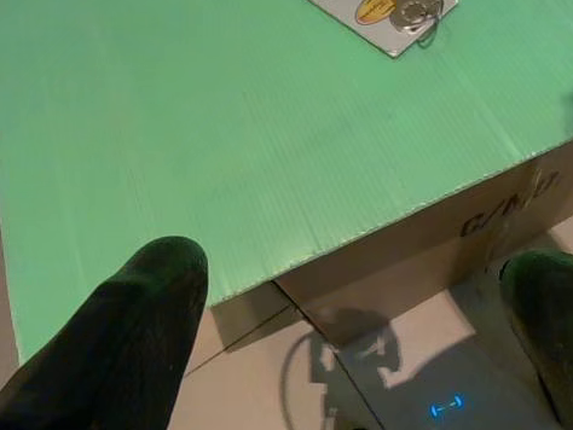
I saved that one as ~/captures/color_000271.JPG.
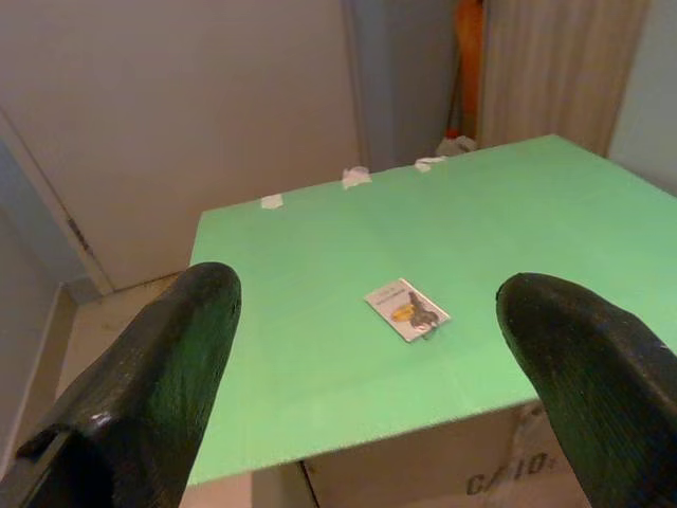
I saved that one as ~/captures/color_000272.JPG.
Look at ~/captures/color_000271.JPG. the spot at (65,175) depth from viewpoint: 10.8 inches
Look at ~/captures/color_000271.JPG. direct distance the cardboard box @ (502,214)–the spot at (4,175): 16.7 inches
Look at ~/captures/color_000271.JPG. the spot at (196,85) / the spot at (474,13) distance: 6.1 inches
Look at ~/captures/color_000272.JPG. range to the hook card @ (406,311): 16.8 inches
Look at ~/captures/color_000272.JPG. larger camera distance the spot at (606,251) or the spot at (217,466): the spot at (606,251)
